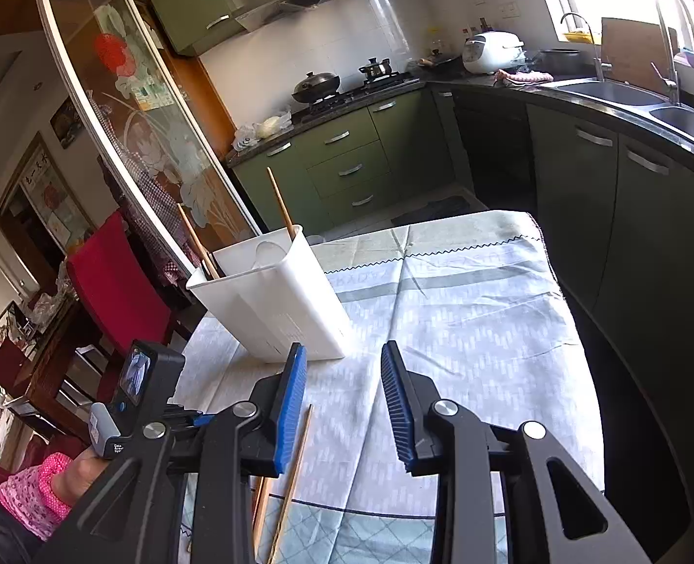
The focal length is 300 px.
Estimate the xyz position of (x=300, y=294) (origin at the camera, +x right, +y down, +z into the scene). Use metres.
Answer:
(-0.044, 0.011, 0.282)

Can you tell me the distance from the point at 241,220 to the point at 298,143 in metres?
0.55

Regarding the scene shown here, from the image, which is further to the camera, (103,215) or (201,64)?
(103,215)

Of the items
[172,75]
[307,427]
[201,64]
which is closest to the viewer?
[307,427]

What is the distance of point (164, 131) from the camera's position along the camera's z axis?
1.05 m

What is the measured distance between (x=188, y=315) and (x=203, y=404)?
1982mm

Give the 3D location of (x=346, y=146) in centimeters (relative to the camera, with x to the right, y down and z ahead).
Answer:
(0.2, -78.7, 163.1)

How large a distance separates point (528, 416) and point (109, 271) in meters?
1.27

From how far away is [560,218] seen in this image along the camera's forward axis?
2.801 ft

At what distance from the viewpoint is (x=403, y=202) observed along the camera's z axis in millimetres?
1913

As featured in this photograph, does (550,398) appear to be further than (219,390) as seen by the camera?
No

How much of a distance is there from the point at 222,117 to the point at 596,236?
2229mm

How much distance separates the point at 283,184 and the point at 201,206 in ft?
2.06

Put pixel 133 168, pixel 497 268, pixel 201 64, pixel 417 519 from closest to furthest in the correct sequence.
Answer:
pixel 417 519 → pixel 497 268 → pixel 133 168 → pixel 201 64

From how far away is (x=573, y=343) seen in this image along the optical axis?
243mm

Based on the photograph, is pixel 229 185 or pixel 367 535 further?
pixel 229 185

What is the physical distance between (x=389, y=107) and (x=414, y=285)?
1497mm

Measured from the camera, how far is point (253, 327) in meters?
0.33

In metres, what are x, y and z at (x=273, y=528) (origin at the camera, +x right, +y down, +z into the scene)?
(-0.071, 0.245, 0.218)

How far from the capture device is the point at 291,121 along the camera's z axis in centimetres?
173.4

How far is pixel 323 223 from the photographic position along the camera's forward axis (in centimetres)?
193.9

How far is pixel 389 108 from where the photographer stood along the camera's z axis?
4.929ft

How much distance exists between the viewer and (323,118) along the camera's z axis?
1517 mm
